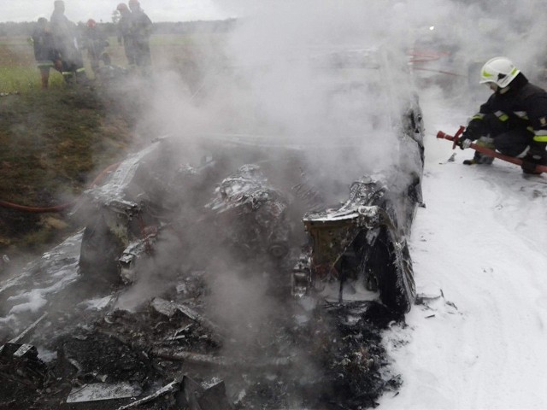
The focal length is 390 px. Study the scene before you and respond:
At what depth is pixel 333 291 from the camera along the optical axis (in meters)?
3.28

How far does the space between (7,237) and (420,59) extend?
12.6 meters

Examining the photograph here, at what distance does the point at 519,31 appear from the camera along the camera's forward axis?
10445mm

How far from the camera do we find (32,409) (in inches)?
104

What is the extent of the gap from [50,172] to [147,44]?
534 centimetres

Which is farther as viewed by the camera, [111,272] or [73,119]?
[73,119]

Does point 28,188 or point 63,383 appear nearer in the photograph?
point 63,383

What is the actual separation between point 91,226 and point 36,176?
3.23 metres

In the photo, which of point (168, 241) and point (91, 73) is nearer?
point (168, 241)

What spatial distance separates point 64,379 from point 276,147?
8.56 feet

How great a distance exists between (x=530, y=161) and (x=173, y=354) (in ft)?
16.8

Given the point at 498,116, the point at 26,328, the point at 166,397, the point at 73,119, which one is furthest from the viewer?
the point at 73,119

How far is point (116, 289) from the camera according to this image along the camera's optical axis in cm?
364

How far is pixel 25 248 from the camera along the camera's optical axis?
4914 mm

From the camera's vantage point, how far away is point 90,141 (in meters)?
7.37

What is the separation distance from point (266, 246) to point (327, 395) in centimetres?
120

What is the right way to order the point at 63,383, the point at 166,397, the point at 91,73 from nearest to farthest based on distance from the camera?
1. the point at 166,397
2. the point at 63,383
3. the point at 91,73

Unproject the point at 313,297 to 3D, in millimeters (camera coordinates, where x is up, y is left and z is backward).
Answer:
(-762, -327, -3219)

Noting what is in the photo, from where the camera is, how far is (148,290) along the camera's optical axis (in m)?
3.48

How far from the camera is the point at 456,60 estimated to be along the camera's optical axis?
1221 cm

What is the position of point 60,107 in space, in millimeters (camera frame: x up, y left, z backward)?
(1981, 4316, -7930)

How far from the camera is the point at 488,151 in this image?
18.6ft

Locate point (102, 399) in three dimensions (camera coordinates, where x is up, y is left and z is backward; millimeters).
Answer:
(-1315, 1159, -2650)
